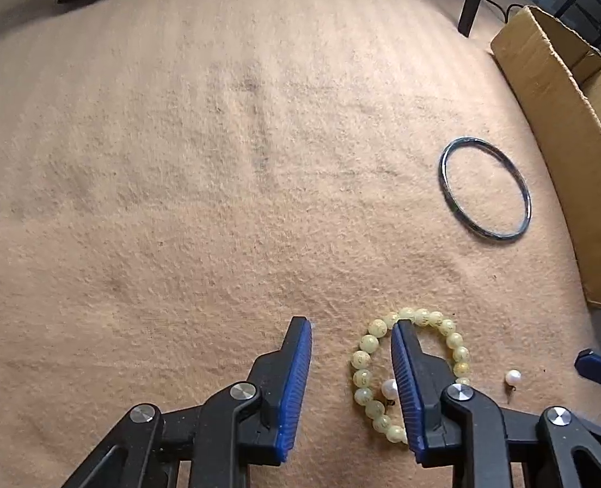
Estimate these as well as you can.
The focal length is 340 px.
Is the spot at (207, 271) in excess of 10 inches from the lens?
Nope
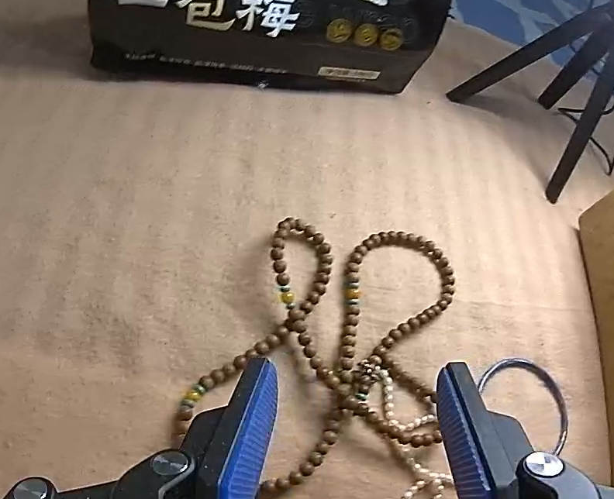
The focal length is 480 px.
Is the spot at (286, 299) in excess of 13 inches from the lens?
Nope
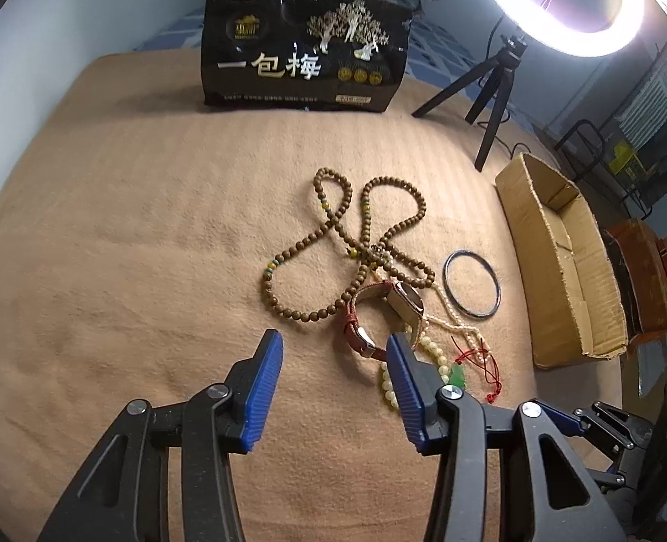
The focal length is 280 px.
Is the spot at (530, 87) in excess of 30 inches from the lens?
Yep
